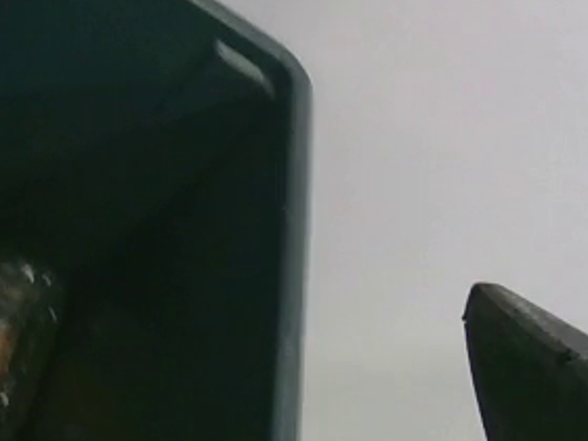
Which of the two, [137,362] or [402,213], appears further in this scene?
[402,213]

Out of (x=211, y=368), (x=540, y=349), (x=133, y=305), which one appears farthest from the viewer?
(x=133, y=305)

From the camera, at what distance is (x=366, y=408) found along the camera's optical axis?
657 millimetres

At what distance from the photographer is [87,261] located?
493 millimetres

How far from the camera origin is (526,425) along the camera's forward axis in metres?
0.12

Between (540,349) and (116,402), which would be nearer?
(540,349)

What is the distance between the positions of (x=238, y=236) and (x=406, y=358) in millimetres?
282

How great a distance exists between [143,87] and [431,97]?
0.500 feet

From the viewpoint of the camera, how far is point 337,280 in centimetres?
55.0

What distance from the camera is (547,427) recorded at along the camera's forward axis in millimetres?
114

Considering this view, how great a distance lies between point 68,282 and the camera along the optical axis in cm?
50.4

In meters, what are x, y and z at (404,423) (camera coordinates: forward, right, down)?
(0.673, 0.088, 0.163)

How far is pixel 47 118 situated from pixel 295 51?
0.14 meters

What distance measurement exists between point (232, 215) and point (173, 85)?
0.261ft

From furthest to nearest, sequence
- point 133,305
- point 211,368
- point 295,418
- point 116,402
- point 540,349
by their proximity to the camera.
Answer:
1. point 133,305
2. point 116,402
3. point 211,368
4. point 295,418
5. point 540,349

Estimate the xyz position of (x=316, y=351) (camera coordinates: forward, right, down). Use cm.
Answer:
(60.6, 1.5, 9.6)

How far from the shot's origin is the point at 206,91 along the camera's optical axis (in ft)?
1.35

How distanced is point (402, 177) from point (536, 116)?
3.21 inches

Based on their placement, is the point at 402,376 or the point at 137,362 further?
the point at 402,376

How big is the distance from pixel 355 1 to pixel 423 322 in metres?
0.26

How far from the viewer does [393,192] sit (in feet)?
1.62

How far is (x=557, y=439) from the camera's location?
0.11 meters

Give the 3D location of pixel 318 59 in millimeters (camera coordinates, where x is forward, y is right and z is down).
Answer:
(427, 12, -83)
